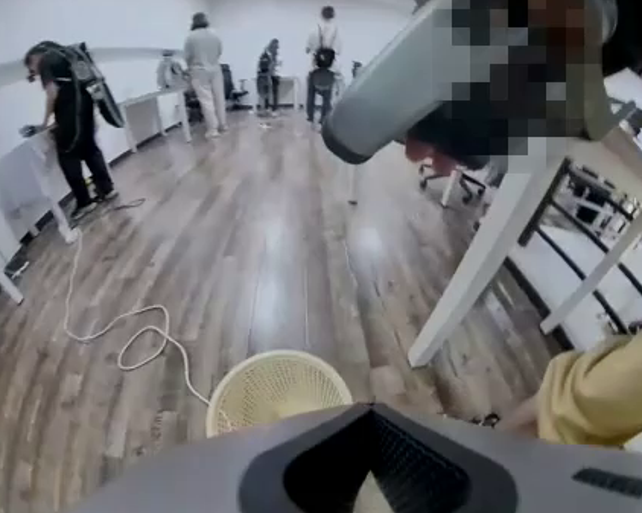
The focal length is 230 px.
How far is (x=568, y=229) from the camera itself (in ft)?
4.419

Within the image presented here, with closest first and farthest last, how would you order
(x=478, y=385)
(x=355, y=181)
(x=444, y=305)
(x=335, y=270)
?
1. (x=444, y=305)
2. (x=478, y=385)
3. (x=335, y=270)
4. (x=355, y=181)

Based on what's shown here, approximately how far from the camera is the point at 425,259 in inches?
41.87

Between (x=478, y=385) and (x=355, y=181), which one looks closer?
(x=478, y=385)

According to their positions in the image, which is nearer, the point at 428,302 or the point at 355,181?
the point at 428,302

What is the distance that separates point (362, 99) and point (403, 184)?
190.8 centimetres

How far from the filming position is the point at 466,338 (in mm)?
710

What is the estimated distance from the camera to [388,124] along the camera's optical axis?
8.0cm

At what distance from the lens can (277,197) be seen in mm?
1528

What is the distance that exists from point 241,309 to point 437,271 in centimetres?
87.7

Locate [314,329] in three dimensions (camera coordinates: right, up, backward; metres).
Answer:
(-0.029, -0.252, -0.772)

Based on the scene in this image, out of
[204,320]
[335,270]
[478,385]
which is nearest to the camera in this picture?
[478,385]

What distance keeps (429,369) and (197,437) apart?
744 millimetres

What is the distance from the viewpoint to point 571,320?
63.2 centimetres

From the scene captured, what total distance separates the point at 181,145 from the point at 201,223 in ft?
7.397

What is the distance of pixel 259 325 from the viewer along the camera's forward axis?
79.2 cm

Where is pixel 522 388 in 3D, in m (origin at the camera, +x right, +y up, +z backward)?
(0.705, -0.459, -0.525)

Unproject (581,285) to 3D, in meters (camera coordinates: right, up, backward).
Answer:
(1.012, -0.071, -0.541)

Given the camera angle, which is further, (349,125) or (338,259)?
(338,259)

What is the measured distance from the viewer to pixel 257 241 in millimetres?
1162

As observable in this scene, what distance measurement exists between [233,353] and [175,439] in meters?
0.314

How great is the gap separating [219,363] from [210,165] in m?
1.954

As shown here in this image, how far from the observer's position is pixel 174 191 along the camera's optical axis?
1679 millimetres
